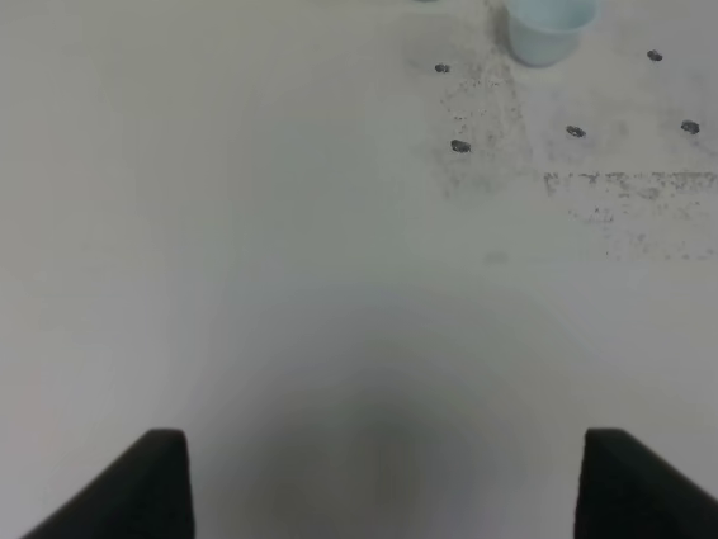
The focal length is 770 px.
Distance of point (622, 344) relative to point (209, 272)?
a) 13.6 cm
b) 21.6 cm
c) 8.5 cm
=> b
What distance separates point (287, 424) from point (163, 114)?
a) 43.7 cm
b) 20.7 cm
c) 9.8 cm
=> b
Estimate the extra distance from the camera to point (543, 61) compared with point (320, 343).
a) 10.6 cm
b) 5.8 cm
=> a
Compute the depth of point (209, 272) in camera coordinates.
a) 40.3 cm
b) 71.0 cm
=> a
